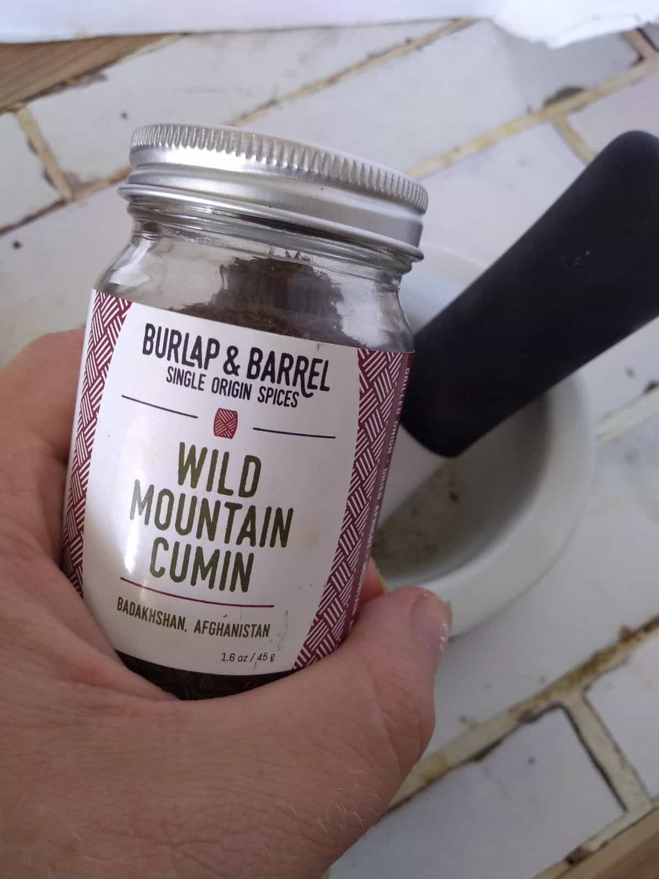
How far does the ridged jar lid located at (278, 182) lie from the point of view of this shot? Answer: 179 mm
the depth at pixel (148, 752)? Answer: 182 mm
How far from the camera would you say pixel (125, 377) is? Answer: 184 mm
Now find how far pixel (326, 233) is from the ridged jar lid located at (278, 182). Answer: 13 mm
